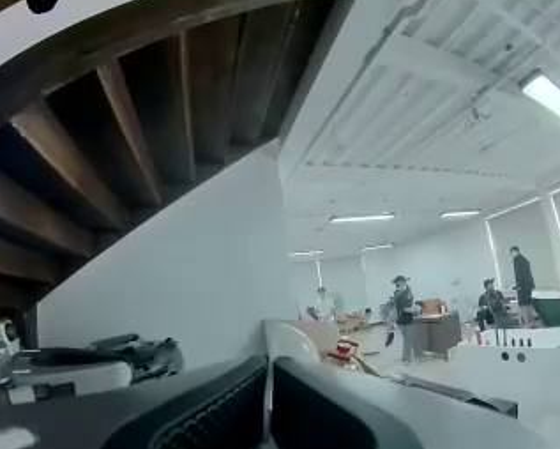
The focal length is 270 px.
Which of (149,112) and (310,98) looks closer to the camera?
(149,112)

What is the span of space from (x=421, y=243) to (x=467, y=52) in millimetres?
3996

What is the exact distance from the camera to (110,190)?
1.328 meters

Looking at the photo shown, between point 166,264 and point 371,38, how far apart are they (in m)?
1.736

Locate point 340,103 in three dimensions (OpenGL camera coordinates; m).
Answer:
(0.374, 0.752, -1.561)

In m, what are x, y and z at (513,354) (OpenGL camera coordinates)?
(2.475, -1.371, -2.143)

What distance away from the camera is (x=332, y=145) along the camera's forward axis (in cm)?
251.1

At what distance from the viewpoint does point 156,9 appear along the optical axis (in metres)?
0.629

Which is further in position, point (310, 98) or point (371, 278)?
point (371, 278)

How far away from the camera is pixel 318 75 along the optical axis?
51.82 inches

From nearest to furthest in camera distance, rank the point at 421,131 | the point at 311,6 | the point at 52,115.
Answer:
the point at 52,115
the point at 311,6
the point at 421,131

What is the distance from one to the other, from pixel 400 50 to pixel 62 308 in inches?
101.08

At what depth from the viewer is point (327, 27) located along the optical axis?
3.691ft

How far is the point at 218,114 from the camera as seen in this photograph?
4.385 feet

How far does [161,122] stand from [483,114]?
2.071 metres

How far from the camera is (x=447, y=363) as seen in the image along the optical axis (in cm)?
348.8

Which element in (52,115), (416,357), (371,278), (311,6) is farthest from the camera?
(371,278)

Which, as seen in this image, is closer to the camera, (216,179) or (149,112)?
(149,112)

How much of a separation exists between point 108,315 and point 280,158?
171.8 cm

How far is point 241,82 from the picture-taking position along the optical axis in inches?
52.33

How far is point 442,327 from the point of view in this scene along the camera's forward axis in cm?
385.8

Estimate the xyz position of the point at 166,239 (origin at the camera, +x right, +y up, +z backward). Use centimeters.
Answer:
(-74.9, -9.9, -168.8)

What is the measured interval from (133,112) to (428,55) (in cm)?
162.3
